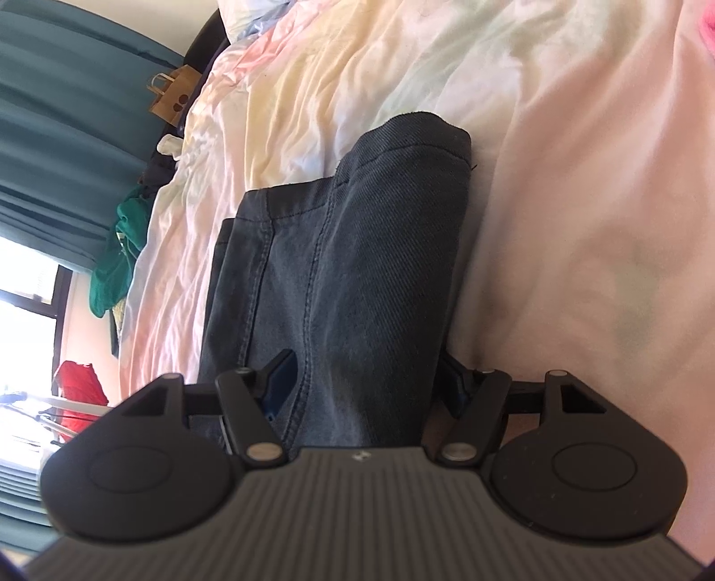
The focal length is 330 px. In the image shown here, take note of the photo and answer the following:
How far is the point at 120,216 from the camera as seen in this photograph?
3.507 feet

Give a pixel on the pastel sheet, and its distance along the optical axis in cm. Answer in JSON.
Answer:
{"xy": [581, 178], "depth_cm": 11.5}

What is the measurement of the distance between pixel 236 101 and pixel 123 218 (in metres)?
0.93

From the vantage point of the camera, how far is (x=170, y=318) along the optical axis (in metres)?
0.42

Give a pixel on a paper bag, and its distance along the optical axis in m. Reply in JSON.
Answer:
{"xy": [172, 96], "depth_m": 1.225}

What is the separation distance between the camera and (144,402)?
0.230 feet

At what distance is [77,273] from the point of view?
48.86 inches

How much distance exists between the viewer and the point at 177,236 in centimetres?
47.0

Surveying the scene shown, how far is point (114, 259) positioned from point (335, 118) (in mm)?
1449

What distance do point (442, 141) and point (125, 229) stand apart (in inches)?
52.17

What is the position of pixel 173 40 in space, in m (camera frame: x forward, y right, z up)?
(1.304, -1.088, 1.353)

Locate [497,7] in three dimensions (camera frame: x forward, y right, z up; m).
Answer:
(0.170, 0.097, 0.198)

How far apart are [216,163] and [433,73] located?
357 mm

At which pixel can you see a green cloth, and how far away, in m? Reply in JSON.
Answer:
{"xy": [120, 254], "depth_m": 1.214}

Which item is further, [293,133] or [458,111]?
[293,133]

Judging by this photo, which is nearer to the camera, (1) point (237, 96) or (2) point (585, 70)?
(2) point (585, 70)

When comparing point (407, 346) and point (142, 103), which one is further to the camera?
point (142, 103)

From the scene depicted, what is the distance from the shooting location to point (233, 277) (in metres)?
0.23

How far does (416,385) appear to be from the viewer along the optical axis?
0.333 feet

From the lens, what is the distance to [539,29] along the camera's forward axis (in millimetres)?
138
